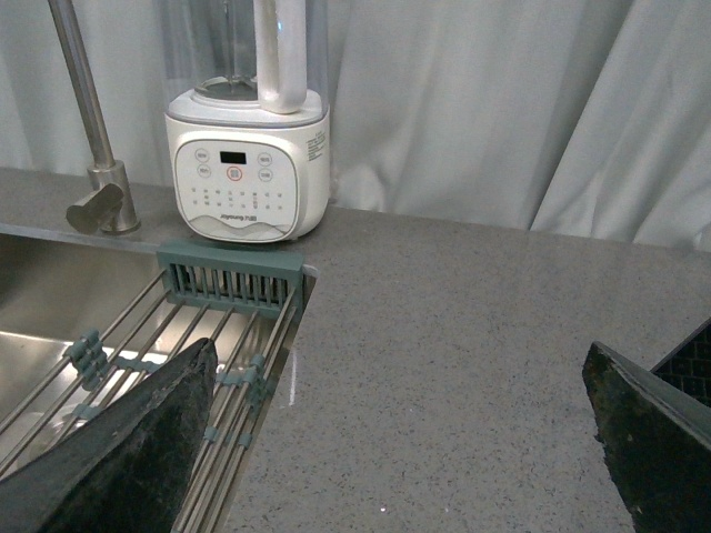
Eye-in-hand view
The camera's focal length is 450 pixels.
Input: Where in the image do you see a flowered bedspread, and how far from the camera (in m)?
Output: I can't answer that: there isn't a flowered bedspread in the photo.
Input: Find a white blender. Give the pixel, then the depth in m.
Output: (249, 168), 0.52 meters
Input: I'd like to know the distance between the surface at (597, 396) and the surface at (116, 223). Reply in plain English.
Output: 0.64 meters or so.
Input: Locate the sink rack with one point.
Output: (228, 277)
